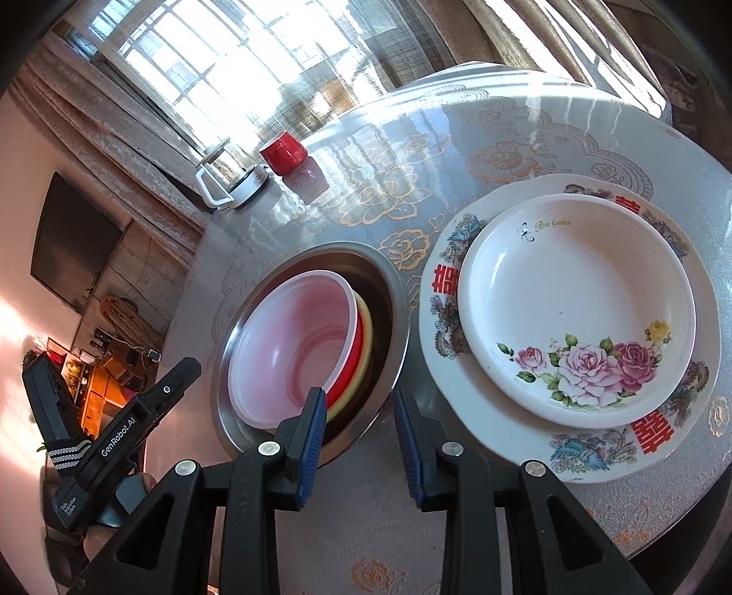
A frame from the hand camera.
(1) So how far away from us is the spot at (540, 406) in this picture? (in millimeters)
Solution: 101
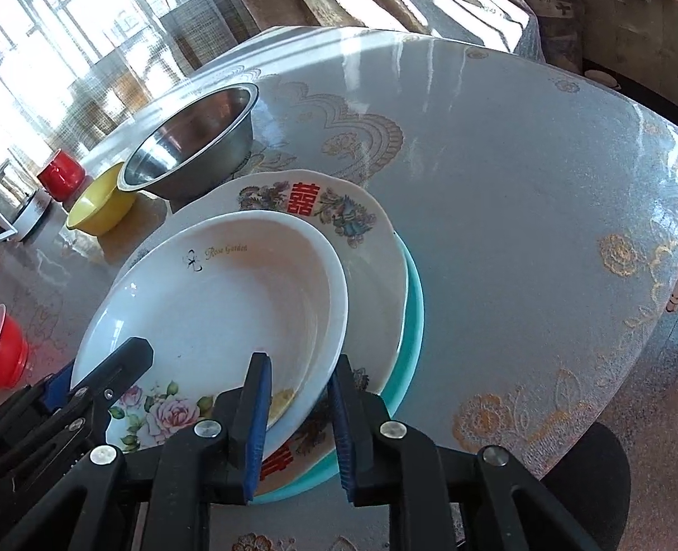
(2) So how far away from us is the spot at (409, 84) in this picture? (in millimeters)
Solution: 313
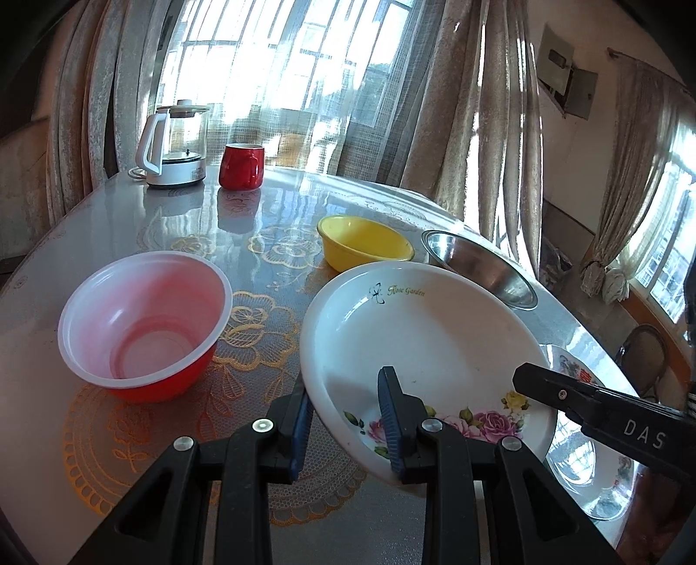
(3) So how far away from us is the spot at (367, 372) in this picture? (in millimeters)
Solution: 137
